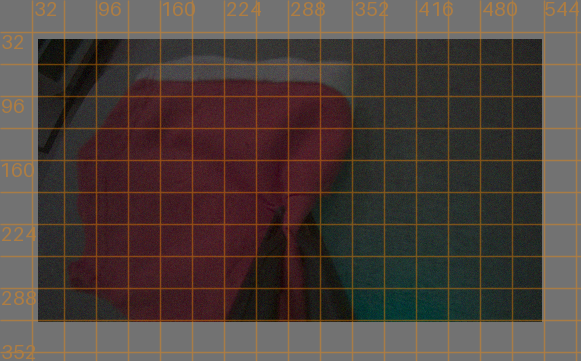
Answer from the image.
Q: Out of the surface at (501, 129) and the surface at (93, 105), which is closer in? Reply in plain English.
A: In the depth comparison of the surface at (501, 129) and the surface at (93, 105), the closer one is the surface at (501, 129).
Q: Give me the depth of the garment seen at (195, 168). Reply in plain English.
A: The camera sees the garment seen at (195, 168) at a depth of 10.7 cm.
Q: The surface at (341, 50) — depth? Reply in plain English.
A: Looking through the camera, the surface at (341, 50) is about 13.0 cm away.
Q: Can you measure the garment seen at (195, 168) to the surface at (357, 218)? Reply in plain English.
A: A string stretched from the garment seen at (195, 168) to the surface at (357, 218) would measure 9.1 cm.
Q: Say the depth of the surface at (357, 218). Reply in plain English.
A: Measured from the camera, the surface at (357, 218) is 9.7 cm away.
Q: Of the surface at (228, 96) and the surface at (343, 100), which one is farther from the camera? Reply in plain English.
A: Looking at the surface at (343, 100) and the surface at (228, 96), the one further back is the surface at (228, 96).
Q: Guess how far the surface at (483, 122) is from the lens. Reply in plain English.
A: The depth of the surface at (483, 122) is 8.6 cm.
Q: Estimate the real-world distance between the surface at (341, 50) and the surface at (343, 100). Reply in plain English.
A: The vector from the surface at (341, 50) to the surface at (343, 100) has a length of 6.7 cm.
